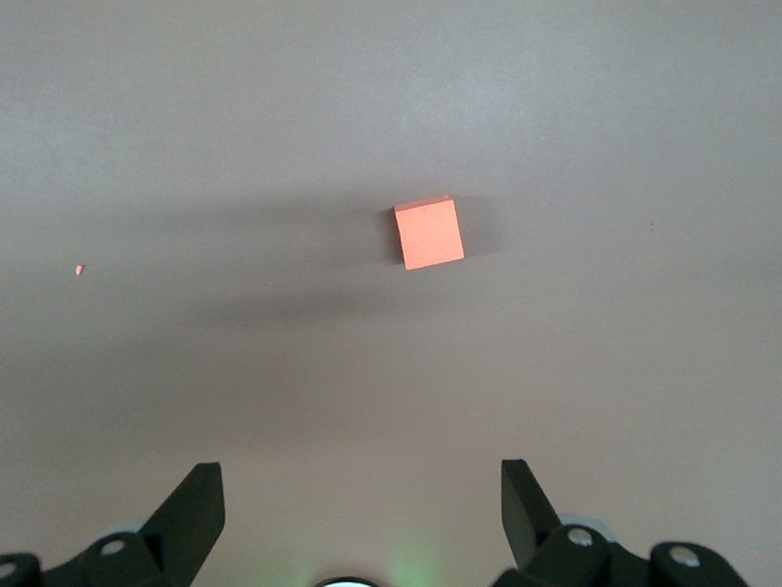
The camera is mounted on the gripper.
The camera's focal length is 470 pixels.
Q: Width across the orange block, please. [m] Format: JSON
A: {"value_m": 0.057}
